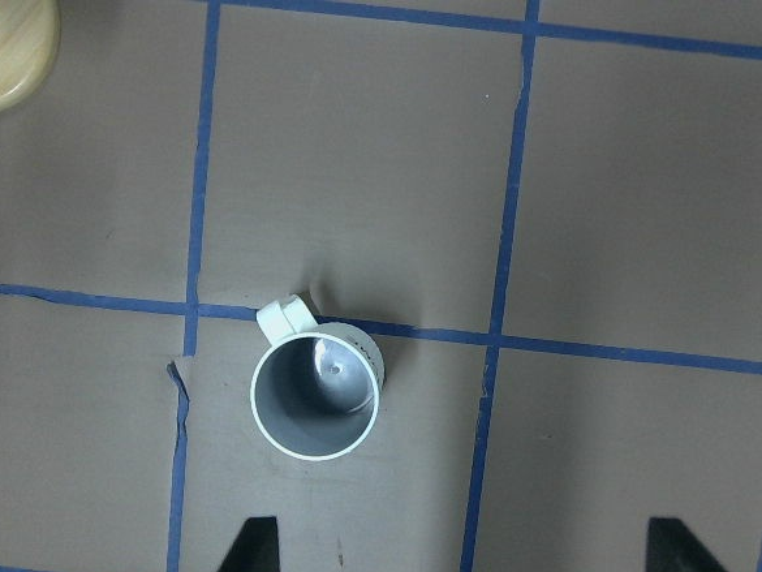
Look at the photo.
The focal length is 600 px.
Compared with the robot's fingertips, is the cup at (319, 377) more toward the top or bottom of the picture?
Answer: Top.
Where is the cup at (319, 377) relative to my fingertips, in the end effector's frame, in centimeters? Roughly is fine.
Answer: 9 cm to the left, 3 cm down and 32 cm forward.
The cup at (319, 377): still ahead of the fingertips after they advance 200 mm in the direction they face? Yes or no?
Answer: Yes.
